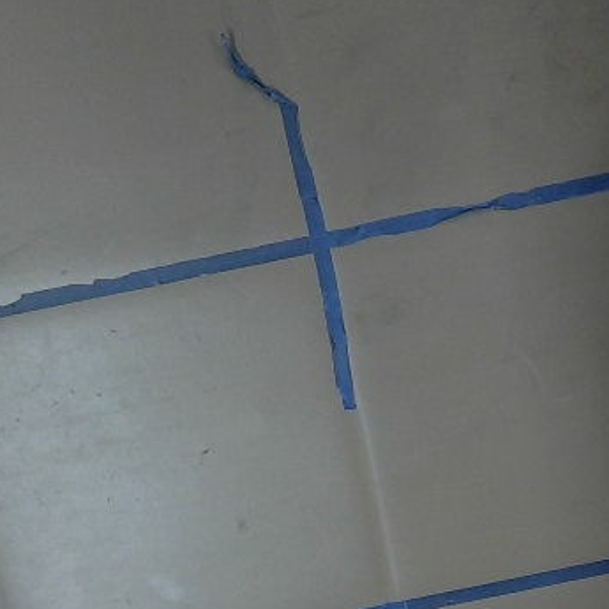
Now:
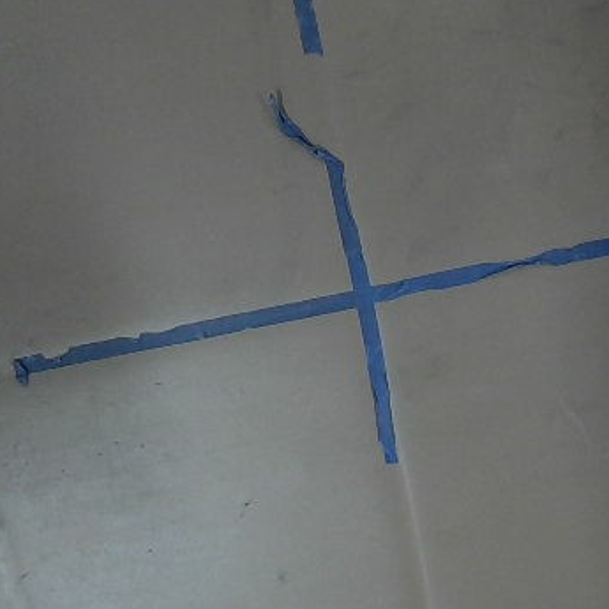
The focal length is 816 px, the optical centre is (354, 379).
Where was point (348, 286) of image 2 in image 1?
[304, 231]
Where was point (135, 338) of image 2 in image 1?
[89, 284]
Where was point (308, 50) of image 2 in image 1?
out of view
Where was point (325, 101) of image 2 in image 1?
[278, 42]
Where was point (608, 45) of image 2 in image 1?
out of view
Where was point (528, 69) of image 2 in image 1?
[482, 11]
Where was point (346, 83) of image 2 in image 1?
[300, 24]
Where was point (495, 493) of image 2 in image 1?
[452, 438]
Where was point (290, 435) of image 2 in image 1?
[248, 382]
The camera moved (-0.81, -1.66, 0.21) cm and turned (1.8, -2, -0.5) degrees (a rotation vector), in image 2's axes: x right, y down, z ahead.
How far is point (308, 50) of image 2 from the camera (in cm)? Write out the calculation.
In image 1: out of view, so can't triangulate
Estimated depth ≈ 44.3 cm
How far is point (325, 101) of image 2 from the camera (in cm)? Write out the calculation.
In image 1: (278, 42)
Lens distortion: small
Corrected for the turn = (278, 42) rotated by (-1.8, 2, 0.5) degrees = (310, 72)
Parallax in y = 72 − 101 = -29 px
Pixels from centre = 72 − 379 = -307 px
Depth = (focal length × move down − pixels from centre × move ahead) / parallax = (816 × (-1.66) − (-307) × 0.21) / (-29) = (-1354.56 − (-64.47)) / (-29) = -1290.09 / (-29) = 44.5 cm
